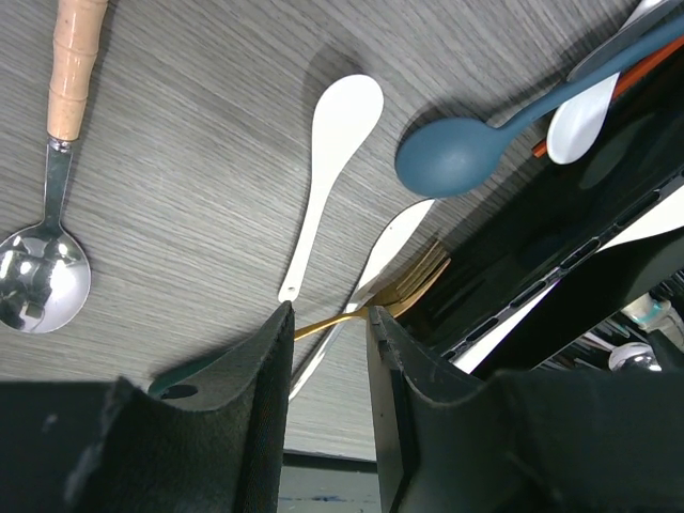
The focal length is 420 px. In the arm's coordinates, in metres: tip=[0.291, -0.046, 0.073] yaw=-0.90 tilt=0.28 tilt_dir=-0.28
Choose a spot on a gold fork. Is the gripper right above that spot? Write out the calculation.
Gold fork: pixel (404, 291)
Going straight down, the gripper lands at: (305, 218)
Gap right in the picture ≈ 0.052 m
Gap up in the picture ≈ -0.054 m
Picture right, in the arm's axes = (cos(yaw), sin(yaw)) = (cos(-0.90), sin(-0.90)) = (0.622, -0.783)
Picture up, in the arm's axes = (-sin(yaw), cos(yaw)) = (0.783, 0.622)
Move = gap right × picture right + gap up × picture up = 0.052 × (0.622, -0.783) + (-0.054) × (0.783, 0.622) = (-0.010, -0.074) m
Target = tip + move = (0.291, -0.046) + (-0.010, -0.074) = (0.281, -0.120) m
Distance to move = √((-0.010)² + (-0.074)²) = 0.075 m
Lined up (within 0.02 m)? 0.075 ≥ 0.02, so no
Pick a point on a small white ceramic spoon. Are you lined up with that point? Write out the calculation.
Small white ceramic spoon: pixel (347, 111)
Going straight down, the gripper lands at: (305, 218)
Gap right in the picture ≈ 0.017 m
Gap up in the picture ≈ 0.052 m
Picture right, in the arm's axes = (cos(yaw), sin(yaw)) = (cos(-0.90), sin(-0.90)) = (0.622, -0.783)
Picture up, in the arm's axes = (-sin(yaw), cos(yaw)) = (0.783, 0.622)
Move = gap right × picture right + gap up × picture up = 0.017 × (0.622, -0.783) + 0.052 × (0.783, 0.622) = (0.051, 0.019) m
Target = tip + move = (0.291, -0.046) + (0.051, 0.019) = (0.342, -0.027) m
Distance to move = √(0.051² + 0.019²) = 0.054 m
Lined up (within 0.02 m)? 0.054 ≥ 0.02, so no
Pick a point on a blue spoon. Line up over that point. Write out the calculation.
Blue spoon: pixel (447, 157)
Going straight down, the gripper lands at: (305, 218)
Gap right in the picture ≈ 0.059 m
Gap up in the picture ≈ 0.030 m
Picture right, in the arm's axes = (cos(yaw), sin(yaw)) = (cos(-0.90), sin(-0.90)) = (0.622, -0.783)
Picture up, in the arm's axes = (-sin(yaw), cos(yaw)) = (0.783, 0.622)
Move = gap right × picture right + gap up × picture up = 0.059 × (0.622, -0.783) + 0.030 × (0.783, 0.622) = (0.060, -0.028) m
Target = tip + move = (0.291, -0.046) + (0.060, -0.028) = (0.351, -0.074) m
Distance to move = √(0.060² + (-0.028)²) = 0.066 m
Lined up before the move (within 0.02 m)? 0.066 ≥ 0.02, so no
